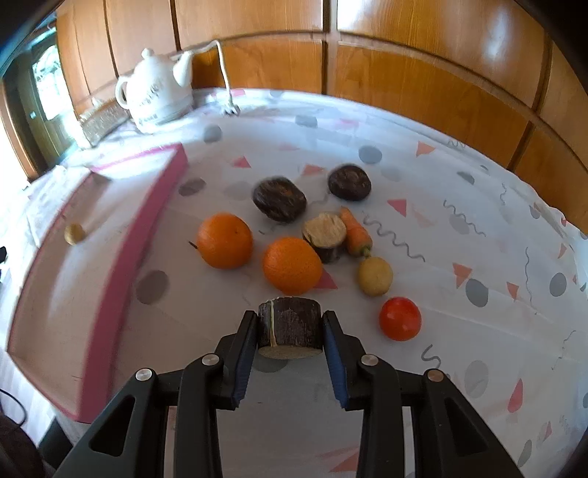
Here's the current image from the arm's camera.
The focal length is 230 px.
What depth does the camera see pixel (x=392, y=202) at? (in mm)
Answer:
The estimated depth of pixel (x=392, y=202) from the camera is 217 mm.
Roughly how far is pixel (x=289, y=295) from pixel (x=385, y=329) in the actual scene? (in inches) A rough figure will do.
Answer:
The distance separating pixel (x=289, y=295) and pixel (x=385, y=329) is roughly 3 in.
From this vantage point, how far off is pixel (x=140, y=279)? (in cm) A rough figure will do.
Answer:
Along the camera's viewing axis, pixel (x=140, y=279) is 16 cm out.
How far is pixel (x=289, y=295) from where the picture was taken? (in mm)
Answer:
The z-distance from the camera to pixel (x=289, y=295) is 147 mm.
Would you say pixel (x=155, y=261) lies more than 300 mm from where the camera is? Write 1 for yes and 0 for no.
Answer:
0
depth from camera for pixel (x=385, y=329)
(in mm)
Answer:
The estimated depth of pixel (x=385, y=329) from the camera is 132 mm.
